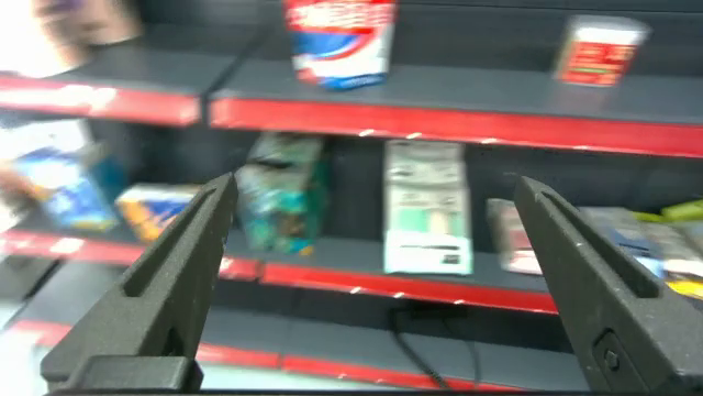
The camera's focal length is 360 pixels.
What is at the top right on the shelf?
It is a small red and white container.
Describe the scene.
A gripper with two dark fingers is facing dark shelves with red front edges. Various packaged items, including boxes and bags, sit on the shelves. The image is rather blurry.
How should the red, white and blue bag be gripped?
Gently, without crushing it.
Checking: how far is the shelf at (x=461, y=124) from my camera right now? [cm] Round it.
about 49 centimetres
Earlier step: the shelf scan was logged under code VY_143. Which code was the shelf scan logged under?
The shelf scan was logged under code VY_143.
